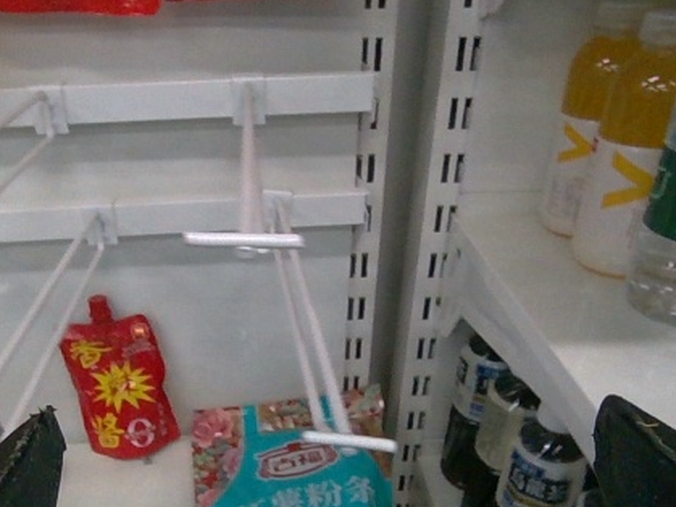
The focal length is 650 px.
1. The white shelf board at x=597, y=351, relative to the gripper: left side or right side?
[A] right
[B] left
A
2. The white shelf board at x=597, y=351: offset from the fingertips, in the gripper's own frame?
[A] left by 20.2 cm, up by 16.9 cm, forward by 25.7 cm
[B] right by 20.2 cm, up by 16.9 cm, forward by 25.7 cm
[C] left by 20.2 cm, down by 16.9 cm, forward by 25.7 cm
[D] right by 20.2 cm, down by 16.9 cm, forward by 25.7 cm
D
